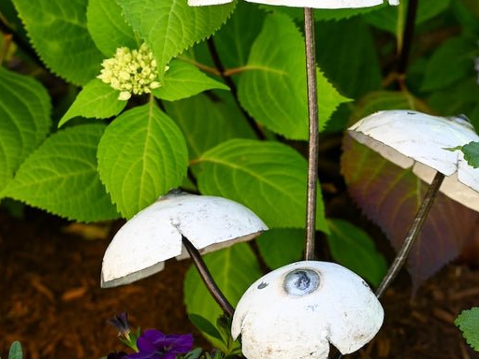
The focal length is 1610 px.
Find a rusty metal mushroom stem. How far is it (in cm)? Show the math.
Pixel: (312, 134)
Opposite edges: (311, 8), (311, 260)
Apparent span = 260 - 8 = 252 px
Physical span: about 15.6 cm
Depth = focal length * physical span / apparent span = 1610 * 15.6 / 252 = 99.7 cm
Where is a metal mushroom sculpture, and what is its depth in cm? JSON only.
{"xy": [438, 167], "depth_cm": 93.1}
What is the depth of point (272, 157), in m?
1.11
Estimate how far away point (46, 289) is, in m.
1.35
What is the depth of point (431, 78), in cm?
138.1
